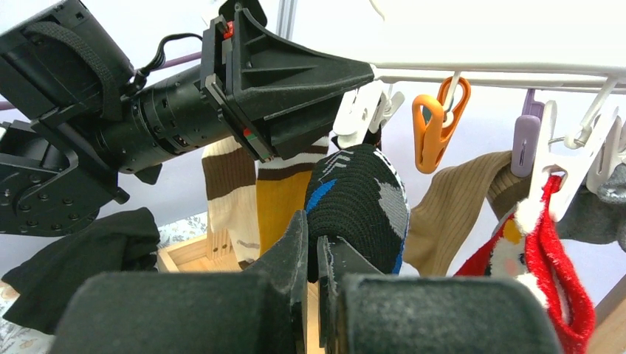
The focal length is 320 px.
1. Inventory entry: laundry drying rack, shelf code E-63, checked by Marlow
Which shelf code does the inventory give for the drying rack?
E-63
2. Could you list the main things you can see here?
Socks, clothes pegs, a drying rack and a black gripper
3. is the camera less than 6 cm away from the black sock near (358,199)
No
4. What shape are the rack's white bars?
Long, thin and rod-like
5. What is the Euclidean distance between the black sock near (358,199) and point (435,216), in cm? Just the number.
16.1
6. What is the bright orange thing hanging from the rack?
A clothes peg
